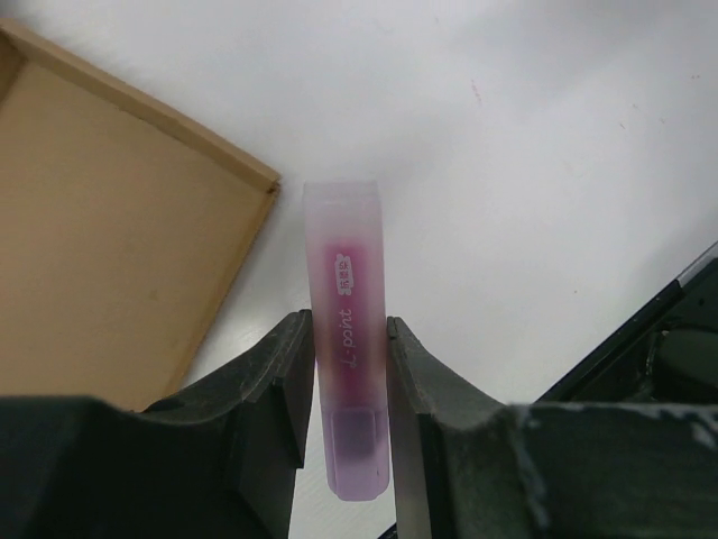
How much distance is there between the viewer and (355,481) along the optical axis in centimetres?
15.5

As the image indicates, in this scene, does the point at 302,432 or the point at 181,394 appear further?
the point at 302,432

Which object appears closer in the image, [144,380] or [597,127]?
[144,380]

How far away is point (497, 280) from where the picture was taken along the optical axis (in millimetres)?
301

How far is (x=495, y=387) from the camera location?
0.312 meters

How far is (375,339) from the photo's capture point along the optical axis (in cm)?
13.7

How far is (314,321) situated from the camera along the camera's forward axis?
0.452 feet

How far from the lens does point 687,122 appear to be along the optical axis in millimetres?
337

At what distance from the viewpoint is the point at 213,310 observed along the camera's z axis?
243mm

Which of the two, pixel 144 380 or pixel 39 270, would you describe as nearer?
pixel 39 270

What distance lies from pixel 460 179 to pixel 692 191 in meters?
0.211

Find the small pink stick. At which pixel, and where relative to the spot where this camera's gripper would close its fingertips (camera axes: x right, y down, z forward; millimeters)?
[350,372], offset (0, 15, -10)

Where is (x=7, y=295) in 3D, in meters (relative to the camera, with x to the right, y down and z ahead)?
(-0.177, 0.011, 0.216)

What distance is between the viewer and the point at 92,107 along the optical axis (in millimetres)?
218

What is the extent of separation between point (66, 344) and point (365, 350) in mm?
179

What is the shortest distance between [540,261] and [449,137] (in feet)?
0.359

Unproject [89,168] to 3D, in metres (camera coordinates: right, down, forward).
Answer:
(-0.139, -0.053, 0.220)

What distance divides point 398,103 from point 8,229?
218 millimetres
